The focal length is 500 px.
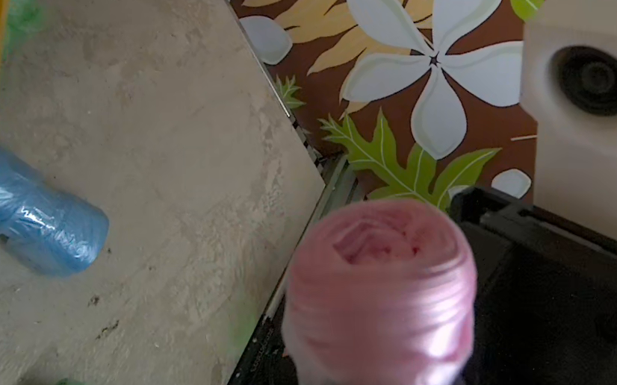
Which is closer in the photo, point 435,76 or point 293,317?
point 293,317

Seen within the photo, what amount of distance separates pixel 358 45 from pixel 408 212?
1.903ft

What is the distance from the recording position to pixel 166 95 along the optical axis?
0.49 metres

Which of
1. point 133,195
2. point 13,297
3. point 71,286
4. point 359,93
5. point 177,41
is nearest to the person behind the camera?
point 13,297

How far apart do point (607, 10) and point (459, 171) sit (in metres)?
0.61

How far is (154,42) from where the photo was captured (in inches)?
19.21

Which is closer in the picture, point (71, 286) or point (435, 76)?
point (71, 286)

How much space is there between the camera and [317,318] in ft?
0.27

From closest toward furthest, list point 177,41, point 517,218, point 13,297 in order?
point 517,218 < point 13,297 < point 177,41

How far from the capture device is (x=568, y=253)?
0.14 m

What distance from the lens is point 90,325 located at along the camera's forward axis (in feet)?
1.27

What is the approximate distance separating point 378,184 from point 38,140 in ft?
1.53

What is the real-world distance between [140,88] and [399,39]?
316mm

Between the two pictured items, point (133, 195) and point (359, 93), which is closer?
point (133, 195)

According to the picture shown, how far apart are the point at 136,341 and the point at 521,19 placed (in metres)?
0.49

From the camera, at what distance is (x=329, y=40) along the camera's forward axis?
2.142ft

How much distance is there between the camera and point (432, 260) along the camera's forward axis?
3.26 inches

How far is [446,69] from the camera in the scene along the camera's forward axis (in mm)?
613

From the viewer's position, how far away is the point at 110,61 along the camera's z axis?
0.44 m

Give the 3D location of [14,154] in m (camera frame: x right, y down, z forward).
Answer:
(-0.186, -0.028, 0.365)

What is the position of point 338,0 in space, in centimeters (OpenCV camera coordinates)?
(3.7, -23.1, 61.7)

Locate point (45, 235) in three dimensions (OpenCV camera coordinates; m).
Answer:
(-0.151, 0.019, 0.340)

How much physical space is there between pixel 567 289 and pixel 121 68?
0.41 metres
